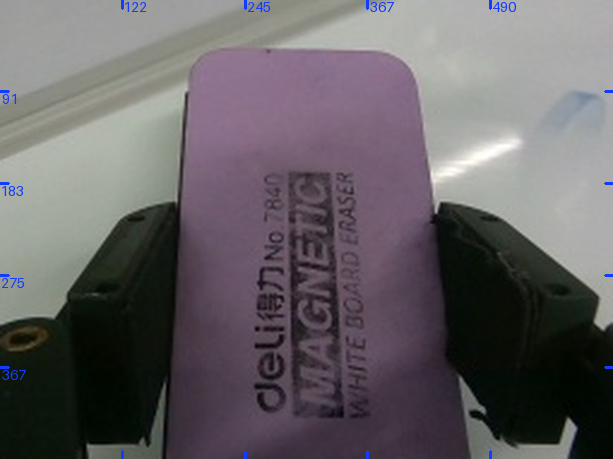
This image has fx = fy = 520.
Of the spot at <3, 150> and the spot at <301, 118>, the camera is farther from the spot at <3, 150>.
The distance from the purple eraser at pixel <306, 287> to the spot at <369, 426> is 2.3 cm.
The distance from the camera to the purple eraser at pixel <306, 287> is 8.7 cm.
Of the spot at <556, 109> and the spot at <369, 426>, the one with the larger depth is the spot at <556, 109>.
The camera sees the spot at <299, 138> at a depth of 9.9 cm.
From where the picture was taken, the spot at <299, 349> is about 8.3 cm away.
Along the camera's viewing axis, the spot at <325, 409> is 8.0 cm out.
